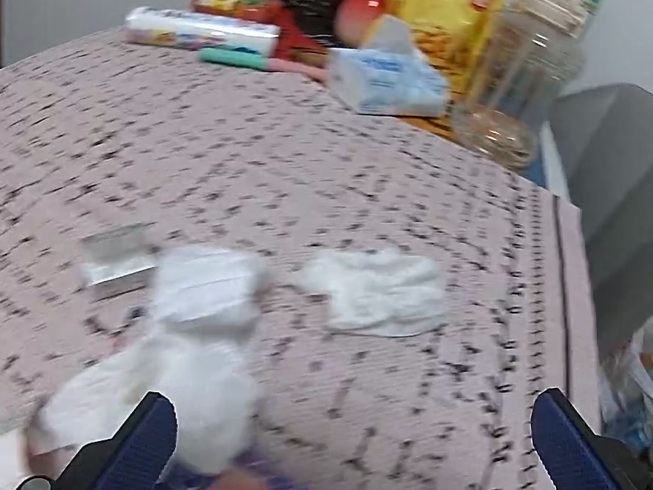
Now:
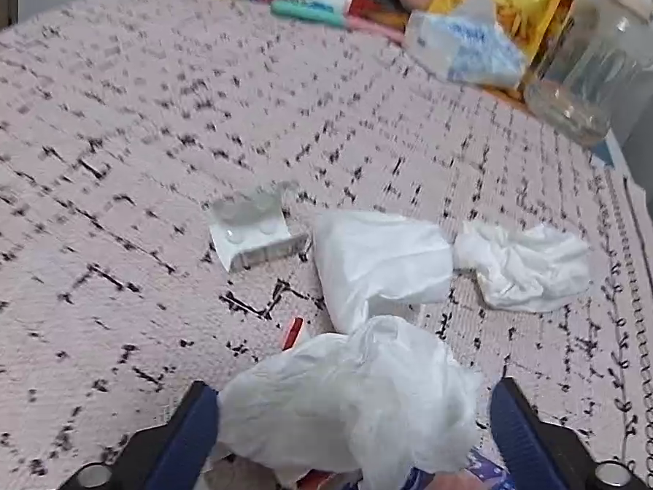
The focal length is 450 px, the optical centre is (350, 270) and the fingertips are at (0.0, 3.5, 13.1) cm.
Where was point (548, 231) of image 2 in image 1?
[394, 256]
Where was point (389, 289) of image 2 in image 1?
[181, 312]
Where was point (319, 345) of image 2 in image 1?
[119, 359]
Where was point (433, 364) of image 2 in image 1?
[214, 379]
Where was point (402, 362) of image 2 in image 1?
[183, 375]
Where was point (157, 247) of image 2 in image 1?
[47, 279]
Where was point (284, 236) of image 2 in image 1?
[141, 269]
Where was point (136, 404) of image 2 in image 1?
[10, 401]
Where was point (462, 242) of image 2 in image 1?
[308, 270]
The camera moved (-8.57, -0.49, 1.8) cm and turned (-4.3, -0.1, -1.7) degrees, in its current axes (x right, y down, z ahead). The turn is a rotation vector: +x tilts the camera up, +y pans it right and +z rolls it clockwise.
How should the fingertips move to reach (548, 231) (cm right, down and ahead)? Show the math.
Same point in image 1: (394, 256)
Lens distortion: too large to triangulate
Estimated depth ≈ 23.6 cm
Right of the camera ≈ 11.2 cm
Down from the camera ≈ -2.2 cm
From the fingertips = (right, down, depth) - fingertips = (11.2, -2.2, 23.6) - (0.0, 3.5, 13.1) = (11.2, -5.7, 10.5) cm
Is that point where the fingertips would close? no
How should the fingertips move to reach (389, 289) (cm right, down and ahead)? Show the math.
Same point in image 1: (181, 312)
Lens distortion: small
With the camera's turn undone = (181, 312) rotated by (4.3, 0.1, 1.7) degrees = (182, 273)
Parallax in x = 182 - 389 = -207 px
Pixels from centre = 182 - 350 = -168 px
Depth = (focal length × move right - pixels from centre × move ahead) / parallax = (450 × (-8.57) - (-168) × 1.8) / (-207) = (-3856.5 - (-302.4)) / (-207) = -3554.1 / (-207) = 17.2 cm
Right of the camera = (x - centre x) × depth / focal length = (389 - 350) × 17.2 / 450 = 1.5 cm
Down from the camera = (y - centre y) × depth / focal length = (289 - 270) × 17.2 / 450 = 0.7 cm
From the fingertips = (right, down, depth) - fingertips = (1.5, 0.7, 17.2) - (0.0, 3.5, 13.1) = (1.5, -2.8, 4.1) cm
Is that point where the fingertips would close? no
